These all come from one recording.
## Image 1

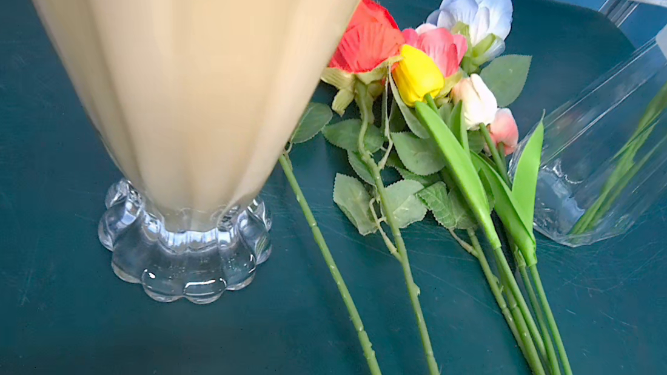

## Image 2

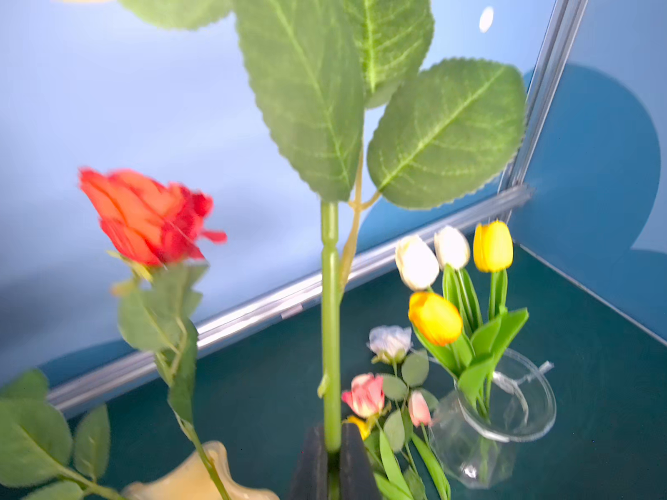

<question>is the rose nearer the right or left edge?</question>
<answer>left</answer>
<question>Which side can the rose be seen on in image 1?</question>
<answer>right</answer>
